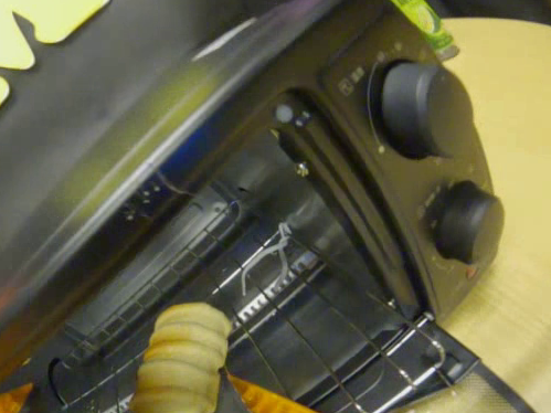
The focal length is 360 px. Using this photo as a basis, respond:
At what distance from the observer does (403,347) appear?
6.65 inches

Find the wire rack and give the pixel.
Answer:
(328, 330)

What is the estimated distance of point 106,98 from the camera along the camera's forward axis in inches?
18.27

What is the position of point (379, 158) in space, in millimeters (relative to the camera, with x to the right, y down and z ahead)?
(35, -18, 115)

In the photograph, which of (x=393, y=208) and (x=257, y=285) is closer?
(x=393, y=208)

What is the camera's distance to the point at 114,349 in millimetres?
257

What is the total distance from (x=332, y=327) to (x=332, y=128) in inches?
5.35

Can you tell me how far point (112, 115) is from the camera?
0.47m

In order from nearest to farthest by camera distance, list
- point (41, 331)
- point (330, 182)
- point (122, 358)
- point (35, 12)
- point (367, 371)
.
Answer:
1. point (41, 331)
2. point (330, 182)
3. point (367, 371)
4. point (122, 358)
5. point (35, 12)

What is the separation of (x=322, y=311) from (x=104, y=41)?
20.06 inches

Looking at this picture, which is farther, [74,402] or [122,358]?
[122,358]

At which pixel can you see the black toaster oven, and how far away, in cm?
(184, 120), 7.9 cm

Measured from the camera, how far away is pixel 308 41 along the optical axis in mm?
88

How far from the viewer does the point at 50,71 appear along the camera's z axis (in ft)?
1.41

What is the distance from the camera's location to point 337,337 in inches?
7.48

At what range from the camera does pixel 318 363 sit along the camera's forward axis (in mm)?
184

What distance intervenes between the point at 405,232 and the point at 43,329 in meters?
0.13

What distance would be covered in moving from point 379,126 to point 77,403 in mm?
270

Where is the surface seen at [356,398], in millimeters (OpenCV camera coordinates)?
(52, 107, 163)
